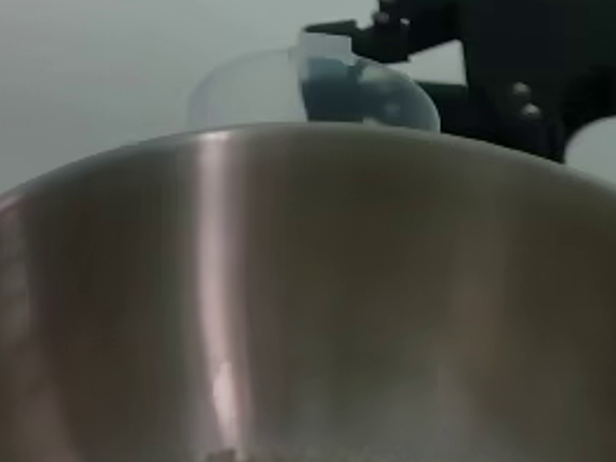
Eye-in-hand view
Prompt: Need depth of the spot at (x=352, y=167) from the camera.
Response: About 37.4 centimetres.

Prompt: Tell me the distance from the camera to the spot at (x=483, y=179).
Response: About 37.3 centimetres.

Prompt: How far does the camera sit from the spot at (x=389, y=186)?
Response: About 37.6 centimetres.

